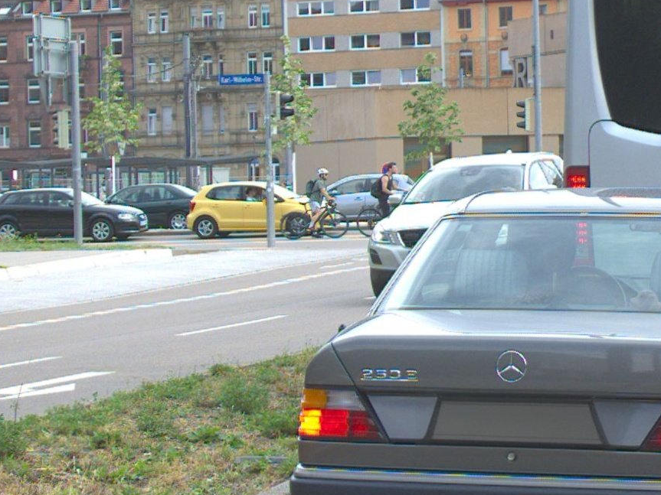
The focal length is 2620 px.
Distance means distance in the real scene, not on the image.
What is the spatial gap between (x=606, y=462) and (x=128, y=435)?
6.06 meters

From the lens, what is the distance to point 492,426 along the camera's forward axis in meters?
8.33

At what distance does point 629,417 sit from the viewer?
823cm

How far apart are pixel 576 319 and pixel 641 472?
3.27 ft

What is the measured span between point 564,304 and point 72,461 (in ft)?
11.9

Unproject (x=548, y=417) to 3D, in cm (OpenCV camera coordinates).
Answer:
(69, 53, 829)

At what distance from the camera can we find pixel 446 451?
331 inches

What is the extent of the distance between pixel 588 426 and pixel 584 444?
7 centimetres

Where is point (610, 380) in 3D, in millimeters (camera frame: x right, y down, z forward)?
(873, 413, 8187)

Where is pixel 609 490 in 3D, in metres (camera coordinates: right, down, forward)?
(0.87, 0.75, 8.15)

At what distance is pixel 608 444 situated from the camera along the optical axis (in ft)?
26.9

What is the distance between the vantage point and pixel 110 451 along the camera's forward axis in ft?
44.5

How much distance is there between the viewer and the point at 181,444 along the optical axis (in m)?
13.9

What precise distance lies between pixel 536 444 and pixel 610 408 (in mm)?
274

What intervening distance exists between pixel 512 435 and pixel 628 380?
0.42 metres

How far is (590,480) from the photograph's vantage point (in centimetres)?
820

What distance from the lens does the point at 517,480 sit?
8.31m

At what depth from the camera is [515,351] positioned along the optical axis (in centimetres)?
835
